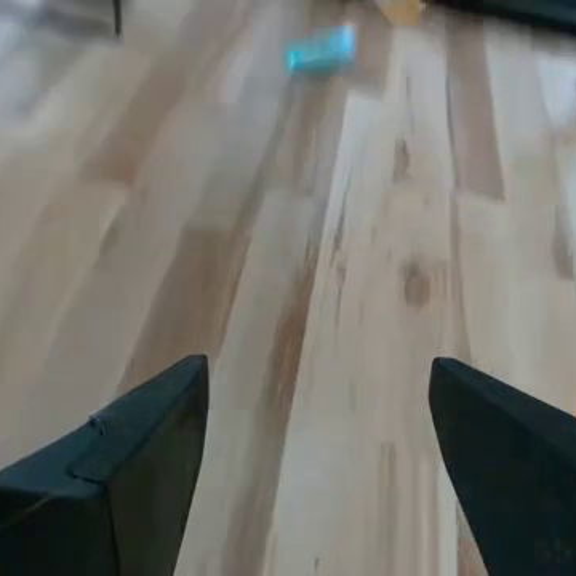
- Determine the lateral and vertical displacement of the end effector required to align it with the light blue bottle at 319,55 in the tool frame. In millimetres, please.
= right by 21, then up by 97
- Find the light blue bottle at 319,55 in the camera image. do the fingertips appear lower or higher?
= lower
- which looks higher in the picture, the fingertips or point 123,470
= the fingertips
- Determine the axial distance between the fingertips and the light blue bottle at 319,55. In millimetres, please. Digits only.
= 407
